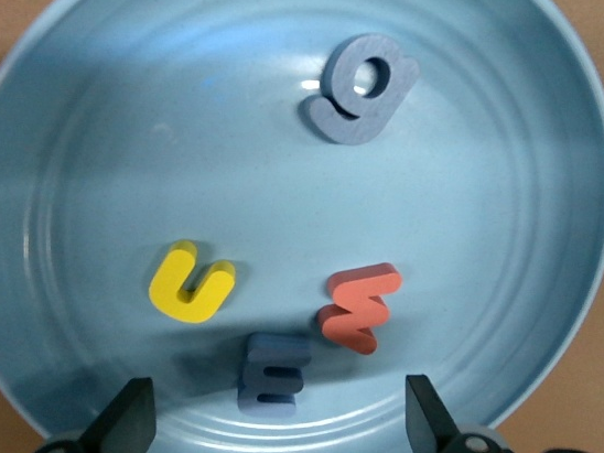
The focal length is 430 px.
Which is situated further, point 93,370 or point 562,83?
point 93,370

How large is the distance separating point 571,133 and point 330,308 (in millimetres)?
98

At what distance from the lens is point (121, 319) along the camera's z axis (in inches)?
5.70

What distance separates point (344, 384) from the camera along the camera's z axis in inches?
6.80

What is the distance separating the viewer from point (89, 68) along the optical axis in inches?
4.23

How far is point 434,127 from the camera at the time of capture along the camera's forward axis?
5.43 inches

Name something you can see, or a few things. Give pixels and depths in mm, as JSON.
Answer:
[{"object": "red letter", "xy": [359, 308], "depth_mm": 151}, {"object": "blue plate", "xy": [86, 104], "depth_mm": 113}]

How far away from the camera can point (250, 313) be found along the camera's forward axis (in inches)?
6.04

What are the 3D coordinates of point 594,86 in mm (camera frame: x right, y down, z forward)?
(82, -39, 117)

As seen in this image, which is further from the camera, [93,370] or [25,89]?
[93,370]

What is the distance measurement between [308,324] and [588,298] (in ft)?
0.33

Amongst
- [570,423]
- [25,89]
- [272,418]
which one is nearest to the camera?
[25,89]

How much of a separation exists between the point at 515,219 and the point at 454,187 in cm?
2.8

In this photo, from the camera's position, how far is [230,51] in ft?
0.39

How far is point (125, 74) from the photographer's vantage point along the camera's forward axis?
0.374ft

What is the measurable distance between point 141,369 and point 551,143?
0.527 feet

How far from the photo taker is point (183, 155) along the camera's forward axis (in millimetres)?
129

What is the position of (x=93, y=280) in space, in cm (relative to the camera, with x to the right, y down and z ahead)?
(-6.7, 1.7, 13.7)
